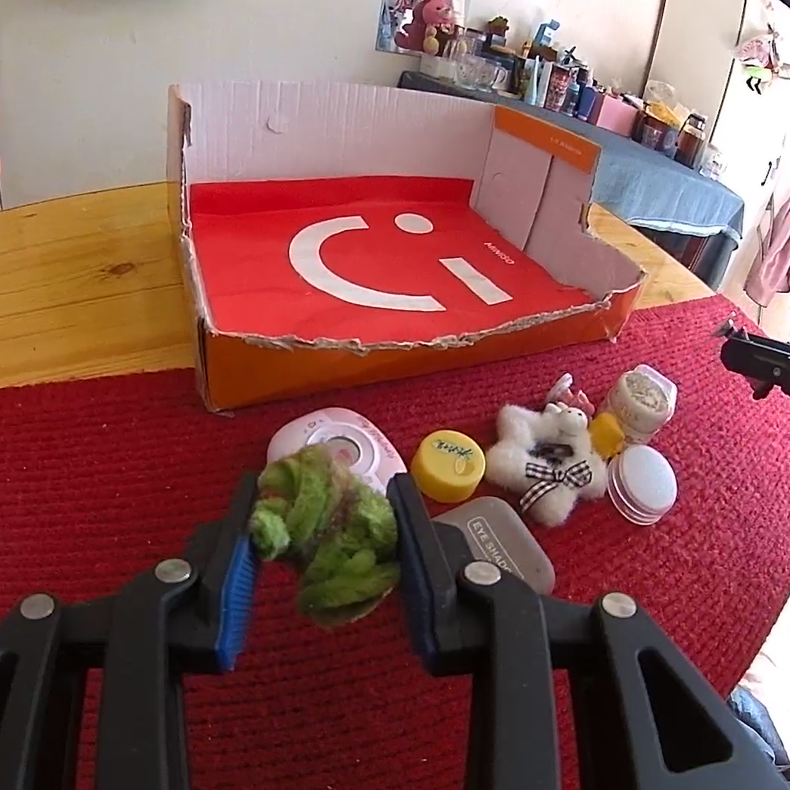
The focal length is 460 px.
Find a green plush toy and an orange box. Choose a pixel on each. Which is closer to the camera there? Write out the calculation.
Green plush toy: at (315, 517), depth ≈ 9.7 cm
Orange box: at (362, 234), depth ≈ 35.1 cm
Comparison: 9.7 < 35.1
Closer: green plush toy
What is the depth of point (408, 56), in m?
1.166
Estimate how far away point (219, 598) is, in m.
0.070
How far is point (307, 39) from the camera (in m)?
1.051
